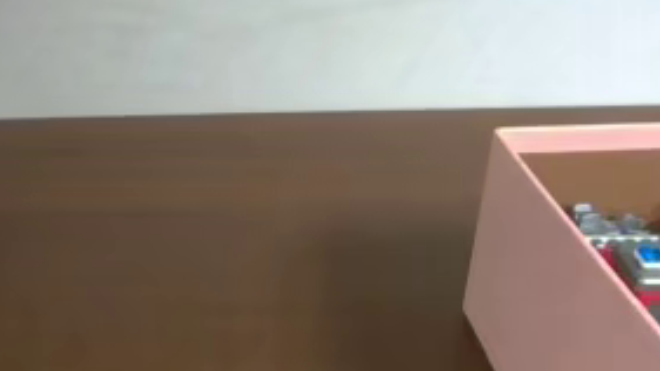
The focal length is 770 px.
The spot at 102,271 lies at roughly 0.426 m from the camera.
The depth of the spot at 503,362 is 0.365 m.
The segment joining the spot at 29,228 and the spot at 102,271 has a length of 0.071 m.
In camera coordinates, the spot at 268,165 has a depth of 0.550 m.
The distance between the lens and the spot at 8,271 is 0.420 m.
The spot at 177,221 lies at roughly 0.478 m from the camera.
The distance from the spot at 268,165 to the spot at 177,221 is 0.097 m.
